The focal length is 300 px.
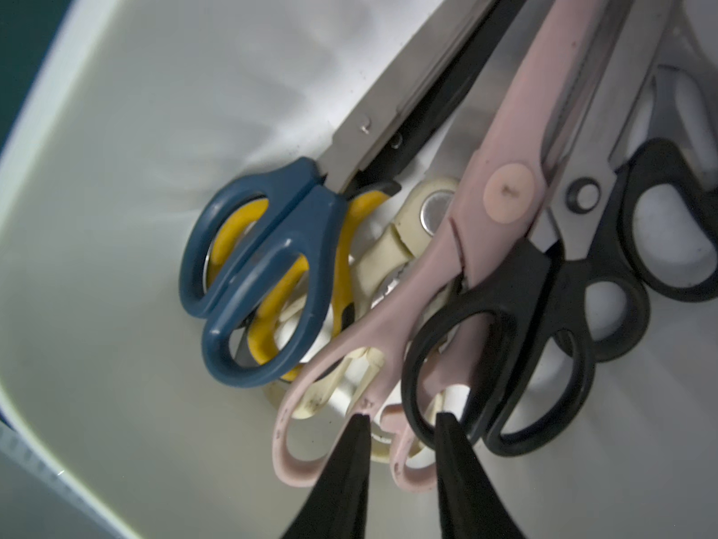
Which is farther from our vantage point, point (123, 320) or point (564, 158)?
point (123, 320)

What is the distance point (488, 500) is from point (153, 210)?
0.377 feet

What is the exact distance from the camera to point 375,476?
12.6 centimetres

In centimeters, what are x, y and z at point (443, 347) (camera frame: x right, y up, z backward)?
(2.7, -2.3, -9.2)

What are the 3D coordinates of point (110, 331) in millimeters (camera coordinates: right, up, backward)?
(-80, -19, -107)

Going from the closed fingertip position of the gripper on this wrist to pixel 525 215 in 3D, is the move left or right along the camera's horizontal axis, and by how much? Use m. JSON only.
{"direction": "right", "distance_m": 0.037}

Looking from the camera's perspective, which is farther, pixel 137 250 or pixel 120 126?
pixel 137 250

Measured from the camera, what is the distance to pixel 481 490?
0.06 metres

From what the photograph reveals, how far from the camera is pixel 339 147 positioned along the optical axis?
0.10 m

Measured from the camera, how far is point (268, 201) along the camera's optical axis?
0.10 m

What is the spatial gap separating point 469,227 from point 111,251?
0.348ft

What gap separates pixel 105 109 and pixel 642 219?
150mm

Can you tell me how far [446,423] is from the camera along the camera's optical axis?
8.5 cm

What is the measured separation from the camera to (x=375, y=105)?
9.3 centimetres

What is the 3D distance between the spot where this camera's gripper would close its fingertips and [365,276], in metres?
0.05

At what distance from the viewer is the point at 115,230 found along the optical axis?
0.09 meters

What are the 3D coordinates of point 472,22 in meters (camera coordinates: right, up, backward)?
(0.034, 0.068, -0.085)

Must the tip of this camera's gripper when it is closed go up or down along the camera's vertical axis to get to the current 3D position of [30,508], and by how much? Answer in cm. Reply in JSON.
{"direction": "down", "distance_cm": 11.9}

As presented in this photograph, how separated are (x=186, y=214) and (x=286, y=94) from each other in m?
0.05

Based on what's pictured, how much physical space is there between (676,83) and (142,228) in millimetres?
162

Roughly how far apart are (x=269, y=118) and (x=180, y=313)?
0.08 metres

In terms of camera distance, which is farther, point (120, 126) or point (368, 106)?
point (368, 106)

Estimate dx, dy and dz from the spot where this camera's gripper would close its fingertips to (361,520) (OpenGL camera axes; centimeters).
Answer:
(-1.3, -1.1, 1.4)

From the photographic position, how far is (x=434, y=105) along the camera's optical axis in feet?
0.31

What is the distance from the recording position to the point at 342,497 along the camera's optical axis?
0.06 metres
